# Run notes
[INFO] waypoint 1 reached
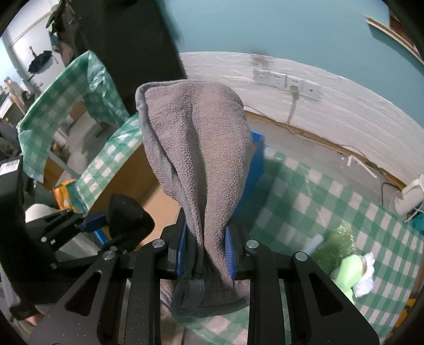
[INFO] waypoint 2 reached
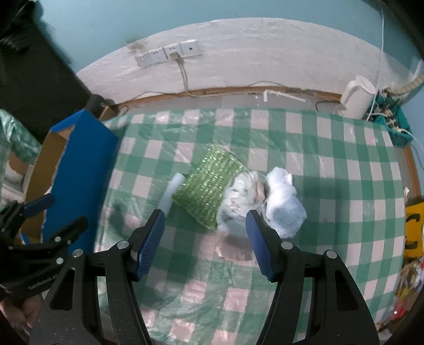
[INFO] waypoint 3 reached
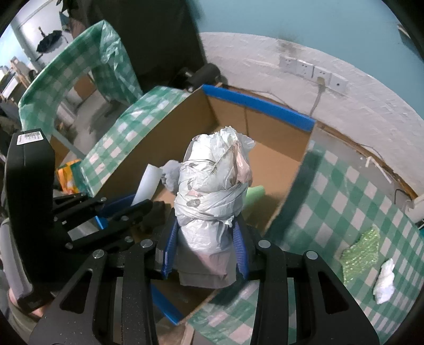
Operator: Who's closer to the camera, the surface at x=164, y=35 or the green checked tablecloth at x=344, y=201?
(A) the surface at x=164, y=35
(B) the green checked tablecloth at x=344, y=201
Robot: B
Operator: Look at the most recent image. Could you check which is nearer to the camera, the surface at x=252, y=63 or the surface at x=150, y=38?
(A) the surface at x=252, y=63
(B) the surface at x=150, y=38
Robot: B
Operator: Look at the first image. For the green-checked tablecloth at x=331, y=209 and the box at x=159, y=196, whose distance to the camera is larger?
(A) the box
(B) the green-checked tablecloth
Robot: A
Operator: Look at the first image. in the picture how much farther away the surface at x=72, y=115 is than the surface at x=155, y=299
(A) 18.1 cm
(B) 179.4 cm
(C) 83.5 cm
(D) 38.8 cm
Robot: B
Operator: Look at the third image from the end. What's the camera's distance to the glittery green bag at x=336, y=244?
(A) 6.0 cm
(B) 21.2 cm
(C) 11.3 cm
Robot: B
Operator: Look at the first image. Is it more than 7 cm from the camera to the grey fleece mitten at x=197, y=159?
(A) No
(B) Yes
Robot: B
